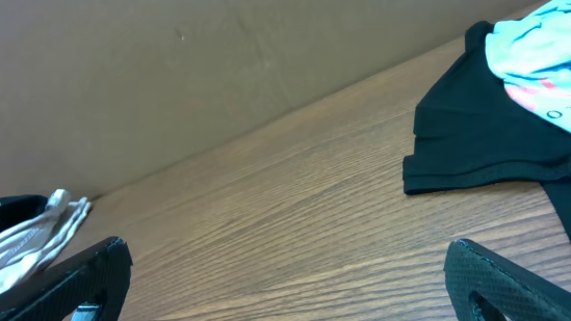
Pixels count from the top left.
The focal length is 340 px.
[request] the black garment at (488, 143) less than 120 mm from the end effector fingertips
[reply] no
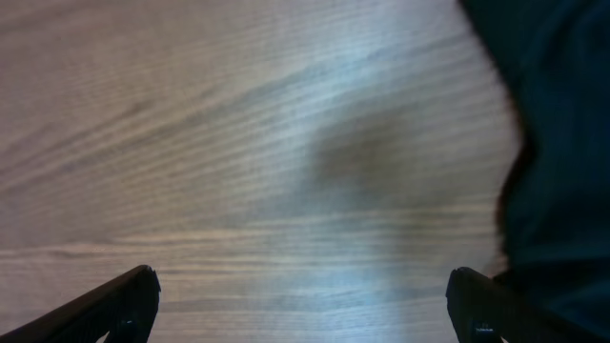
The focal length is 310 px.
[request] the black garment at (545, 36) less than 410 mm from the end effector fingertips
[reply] yes
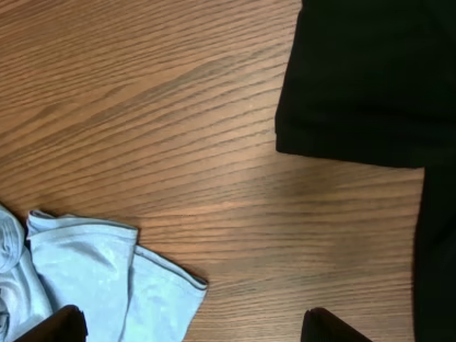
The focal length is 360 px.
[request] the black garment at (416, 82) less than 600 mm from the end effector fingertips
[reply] yes
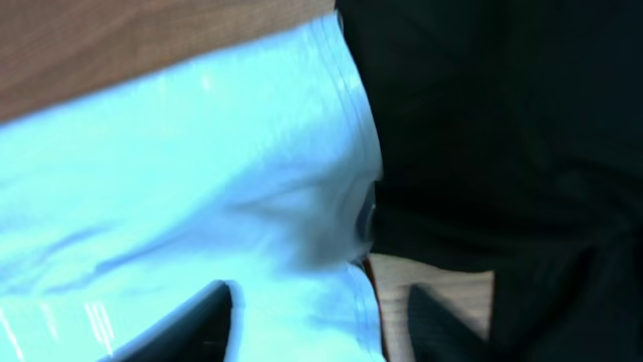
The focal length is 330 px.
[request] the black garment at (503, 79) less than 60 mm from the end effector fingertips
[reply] no
